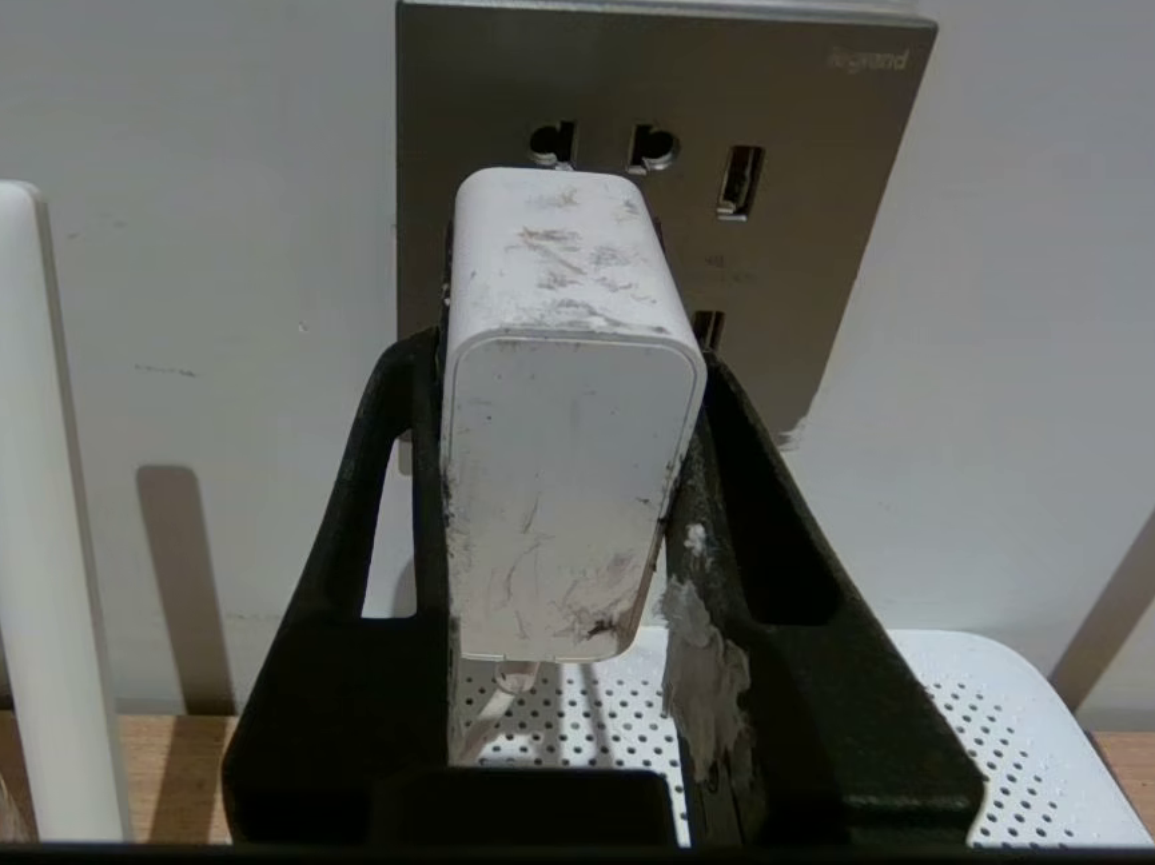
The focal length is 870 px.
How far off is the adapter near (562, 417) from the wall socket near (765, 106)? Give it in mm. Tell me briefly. Straight-line distance, the wall socket near (765, 106) to the adapter near (562, 417): 86 mm.
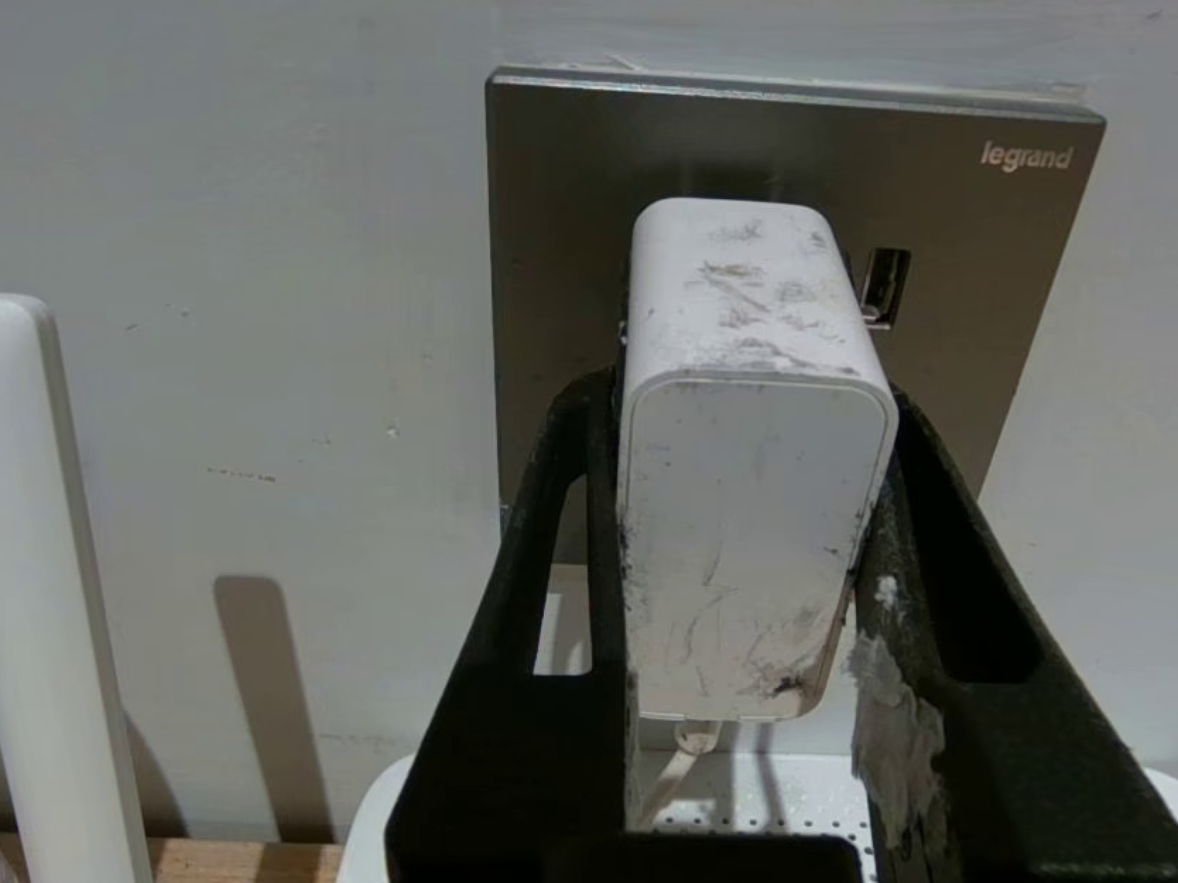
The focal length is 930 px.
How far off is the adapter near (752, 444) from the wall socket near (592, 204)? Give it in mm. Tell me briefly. Straight-line distance, the wall socket near (592, 204) to the adapter near (752, 444): 59 mm.
